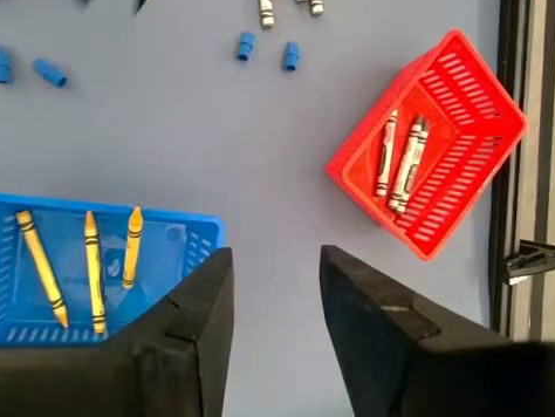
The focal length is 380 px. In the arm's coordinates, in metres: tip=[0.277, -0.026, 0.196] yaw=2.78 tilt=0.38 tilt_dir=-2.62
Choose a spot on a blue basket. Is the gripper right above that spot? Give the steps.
Blue basket: pixel (4, 315)
Where the gripper would land: (202, 219)
Offset right in the picture: about -0.134 m
Offset up in the picture: about -0.069 m
Picture right, in the arm's axes = (cos(yaw), sin(yaw)) = (cos(2.78), sin(2.78)) = (-0.935, 0.354)
Picture up, in the arm's axes = (-sin(yaw), cos(yaw)) = (-0.354, -0.935)
Move = offset right * picture right + offset up * picture up = -0.134 * (-0.935, 0.354) + (-0.069) * (-0.354, -0.935) = (0.150, 0.017) m
Goal = tip + move = (0.277, -0.026) + (0.150, 0.017) = (0.427, -0.009) m
Distance to move = sqrt(0.150^2 + 0.017^2) = 0.151 m
Lined up (within 0.02 m)? 0.151 >= 0.02, so no
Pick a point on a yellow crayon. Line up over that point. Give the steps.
Yellow crayon: pixel (25, 221)
Where the gripper would land: (202, 219)
Offset right in the picture: about -0.118 m
Offset up in the picture: about -0.003 m
Picture right, in the arm's axes = (cos(yaw), sin(yaw)) = (cos(2.78), sin(2.78)) = (-0.935, 0.354)
Picture up, in the arm's axes = (-sin(yaw), cos(yaw)) = (-0.354, -0.935)
Move = offset right * picture right + offset up * picture up = -0.118 * (-0.935, 0.354) + (-0.003) * (-0.354, -0.935) = (0.111, -0.039) m
Goal = tip + move = (0.277, -0.026) + (0.111, -0.039) = (0.388, -0.065) m
Distance to move = sqrt(0.111^2 + (-0.039)^2) = 0.118 m
Lined up before moving (within 0.02 m)? 0.118 >= 0.02, so no
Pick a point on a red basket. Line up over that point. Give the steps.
Red basket: pixel (446, 88)
Where the gripper would land: (202, 219)
Offset right in the picture: about 0.224 m
Offset up in the picture: about 0.107 m
Picture right, in the arm's axes = (cos(yaw), sin(yaw)) = (cos(2.78), sin(2.78)) = (-0.935, 0.354)
Picture up, in the arm's axes = (-sin(yaw), cos(yaw)) = (-0.354, -0.935)
Move = offset right * picture right + offset up * picture up = 0.224 * (-0.935, 0.354) + 0.107 * (-0.354, -0.935) = (-0.247, -0.021) m
Goal = tip + move = (0.277, -0.026) + (-0.247, -0.021) = (0.030, -0.047) m
Distance to move = sqrt((-0.247)^2 + (-0.021)^2) = 0.248 m
Lined up before moving (within 0.02 m)? 0.248 >= 0.02, so no
